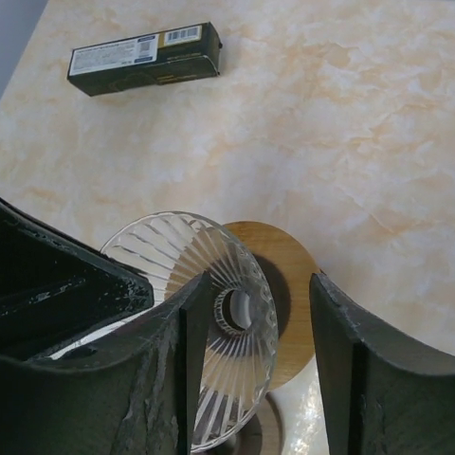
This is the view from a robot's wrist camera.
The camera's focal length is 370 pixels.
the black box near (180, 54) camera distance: 40.5 centimetres
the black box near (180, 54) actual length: 18.8 centimetres
